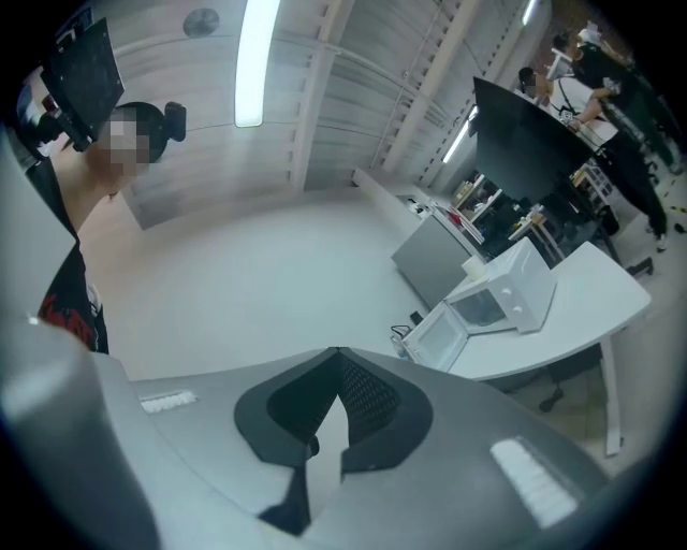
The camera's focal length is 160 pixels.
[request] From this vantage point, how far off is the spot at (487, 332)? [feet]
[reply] Around 2.0 feet
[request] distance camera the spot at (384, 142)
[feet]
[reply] Around 6.6 feet
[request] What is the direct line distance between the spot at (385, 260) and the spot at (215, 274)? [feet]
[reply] Around 4.8 feet
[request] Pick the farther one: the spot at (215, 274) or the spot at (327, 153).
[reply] The spot at (327, 153)
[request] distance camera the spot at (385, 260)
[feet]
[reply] Around 5.0 feet
